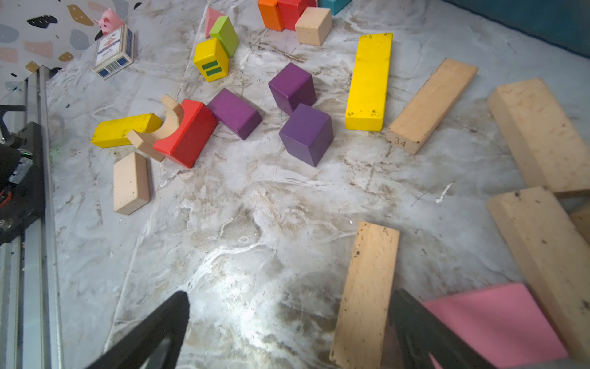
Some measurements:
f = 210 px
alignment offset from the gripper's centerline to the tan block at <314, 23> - right by 0.022 m / up by 0.130 m
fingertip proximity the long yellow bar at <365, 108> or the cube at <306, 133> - the cube
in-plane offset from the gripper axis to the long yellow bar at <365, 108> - right by 0.058 m / up by 0.064 m
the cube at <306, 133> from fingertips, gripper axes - right by 0.010 m / up by 0.050 m / forward by 0.090 m
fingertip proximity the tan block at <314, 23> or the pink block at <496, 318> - the pink block
